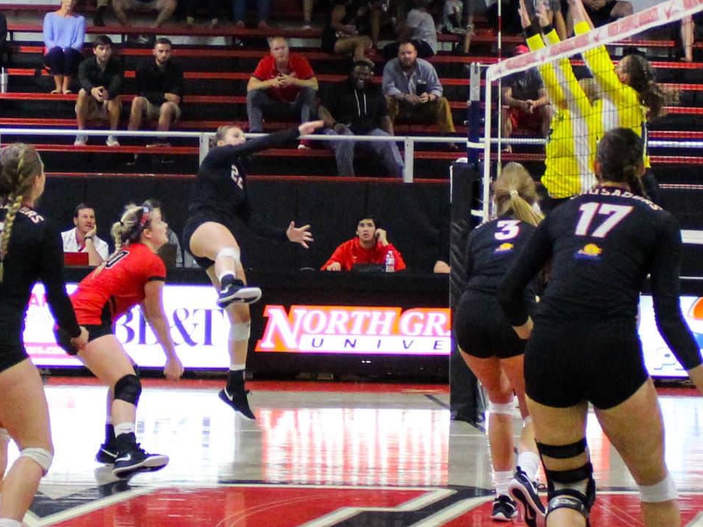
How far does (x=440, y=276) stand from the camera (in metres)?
13.9

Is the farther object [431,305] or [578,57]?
[431,305]

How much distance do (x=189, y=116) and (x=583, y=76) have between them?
9.58 m

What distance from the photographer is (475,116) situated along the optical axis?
11273mm

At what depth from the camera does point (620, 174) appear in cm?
537

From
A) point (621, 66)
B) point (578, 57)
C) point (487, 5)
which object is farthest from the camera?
point (487, 5)

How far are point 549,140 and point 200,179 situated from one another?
8.13 ft

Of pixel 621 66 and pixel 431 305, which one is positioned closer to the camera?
pixel 621 66

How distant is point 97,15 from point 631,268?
1664cm

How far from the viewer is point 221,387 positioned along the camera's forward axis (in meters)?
13.3

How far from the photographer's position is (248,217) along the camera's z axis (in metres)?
10.0

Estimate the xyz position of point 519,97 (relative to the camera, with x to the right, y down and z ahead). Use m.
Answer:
(1.78, -1.76, 15.50)

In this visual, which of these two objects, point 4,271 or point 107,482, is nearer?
point 4,271

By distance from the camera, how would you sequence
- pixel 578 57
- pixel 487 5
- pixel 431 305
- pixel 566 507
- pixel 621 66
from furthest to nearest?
pixel 487 5
pixel 431 305
pixel 578 57
pixel 621 66
pixel 566 507

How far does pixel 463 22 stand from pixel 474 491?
43.0ft

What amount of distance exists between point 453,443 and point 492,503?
2335mm

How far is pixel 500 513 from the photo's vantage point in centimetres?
727

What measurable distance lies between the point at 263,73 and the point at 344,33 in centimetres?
295

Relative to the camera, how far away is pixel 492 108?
1094 cm

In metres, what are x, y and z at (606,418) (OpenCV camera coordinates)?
(0.90, 0.54, 5.22)

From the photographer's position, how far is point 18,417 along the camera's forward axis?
5.88 meters

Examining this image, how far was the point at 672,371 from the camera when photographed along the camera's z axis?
14.3m

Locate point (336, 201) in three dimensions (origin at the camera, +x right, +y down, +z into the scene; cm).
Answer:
(-16, -66, 1559)
